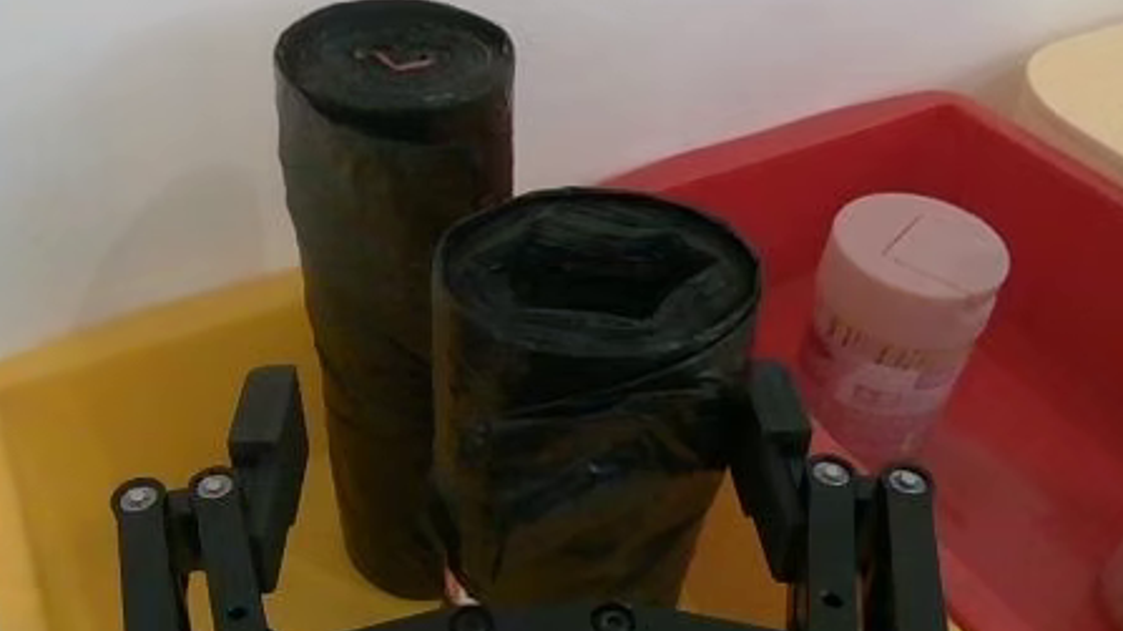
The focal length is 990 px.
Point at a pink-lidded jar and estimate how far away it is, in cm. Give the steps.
Position in the image: (910, 267)
Edges: (817, 297), (968, 358)
Apparent size = √((968 − 817)² + (358 − 297)²) = 163 px
Actual size ≈ 4.6 cm
Distance = focal length × actual size / apparent size = 990 × 4.6 / 163 = 27.9 cm
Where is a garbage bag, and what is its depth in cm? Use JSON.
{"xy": [398, 81], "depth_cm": 18.1}
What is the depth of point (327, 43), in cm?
19.2
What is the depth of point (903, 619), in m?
0.13
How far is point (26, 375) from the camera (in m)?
0.26
